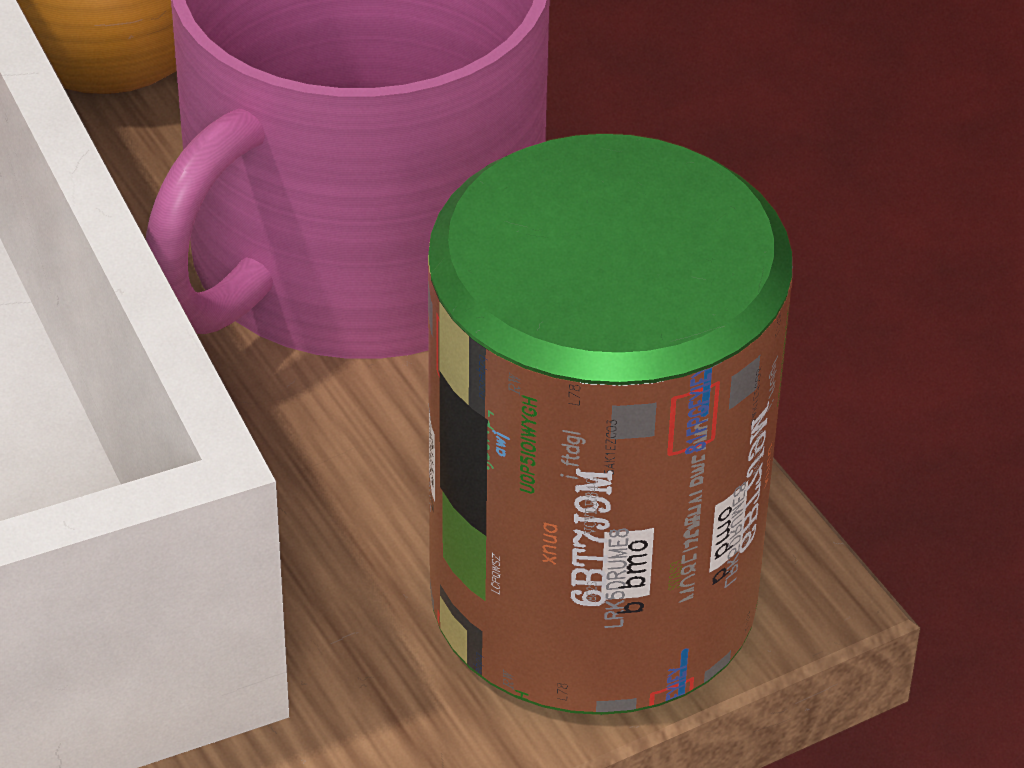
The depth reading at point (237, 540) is 62.9 cm.
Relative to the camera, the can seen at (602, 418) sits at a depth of 60.6 cm.
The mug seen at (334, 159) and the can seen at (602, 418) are 13.2 cm apart.
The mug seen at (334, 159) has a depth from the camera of 71.0 cm.
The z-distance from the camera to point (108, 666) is 63.8 cm.
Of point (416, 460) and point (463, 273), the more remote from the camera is point (416, 460).
